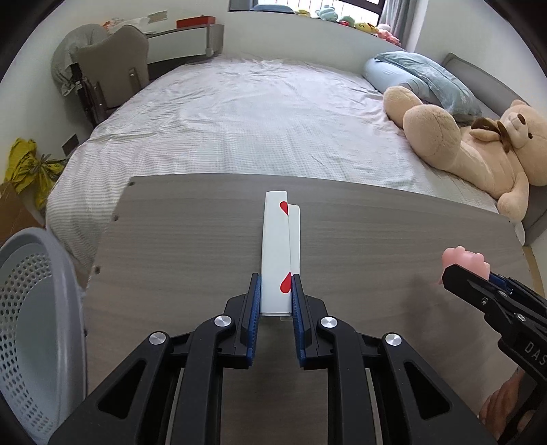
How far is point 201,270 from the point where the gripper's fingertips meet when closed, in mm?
60

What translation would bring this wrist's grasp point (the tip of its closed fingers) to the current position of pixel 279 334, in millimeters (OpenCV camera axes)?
(4, 34, 1)

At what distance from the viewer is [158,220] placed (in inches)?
6.75

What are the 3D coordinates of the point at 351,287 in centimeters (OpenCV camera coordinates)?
(6.2, 4.3, 15.7)

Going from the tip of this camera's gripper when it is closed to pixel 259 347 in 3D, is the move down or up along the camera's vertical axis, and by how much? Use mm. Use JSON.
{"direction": "down", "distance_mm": 41}

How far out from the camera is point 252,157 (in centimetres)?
37.8

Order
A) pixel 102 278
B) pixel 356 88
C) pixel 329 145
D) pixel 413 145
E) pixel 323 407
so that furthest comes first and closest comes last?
pixel 356 88 > pixel 413 145 > pixel 329 145 > pixel 102 278 > pixel 323 407

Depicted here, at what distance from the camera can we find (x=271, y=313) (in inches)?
4.23

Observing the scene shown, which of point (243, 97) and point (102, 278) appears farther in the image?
point (243, 97)

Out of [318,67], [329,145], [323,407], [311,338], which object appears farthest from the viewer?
[318,67]

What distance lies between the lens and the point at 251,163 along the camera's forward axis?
0.37 m

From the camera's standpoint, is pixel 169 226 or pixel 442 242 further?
pixel 442 242

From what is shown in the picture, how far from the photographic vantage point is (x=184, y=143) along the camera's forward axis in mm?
387

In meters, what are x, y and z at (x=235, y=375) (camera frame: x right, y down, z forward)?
(-0.025, 0.092, 0.113)

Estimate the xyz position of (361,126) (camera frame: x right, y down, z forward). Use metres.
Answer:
(0.263, -0.326, 0.540)

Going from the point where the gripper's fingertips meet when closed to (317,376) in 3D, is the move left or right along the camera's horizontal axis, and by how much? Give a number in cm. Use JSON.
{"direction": "right", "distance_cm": 2.9}

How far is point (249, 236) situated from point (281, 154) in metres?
0.27

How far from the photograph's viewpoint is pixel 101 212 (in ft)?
0.94

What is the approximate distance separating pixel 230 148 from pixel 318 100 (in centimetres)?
44.1

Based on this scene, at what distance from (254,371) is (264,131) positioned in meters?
0.45

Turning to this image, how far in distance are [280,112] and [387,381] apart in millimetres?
593

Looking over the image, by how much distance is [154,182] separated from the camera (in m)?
0.20

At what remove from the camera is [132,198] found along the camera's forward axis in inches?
7.18

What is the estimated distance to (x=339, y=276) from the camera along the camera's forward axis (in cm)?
16.1

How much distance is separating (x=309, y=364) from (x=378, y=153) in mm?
532

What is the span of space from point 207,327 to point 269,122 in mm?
499

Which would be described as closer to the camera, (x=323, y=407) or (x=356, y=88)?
(x=323, y=407)
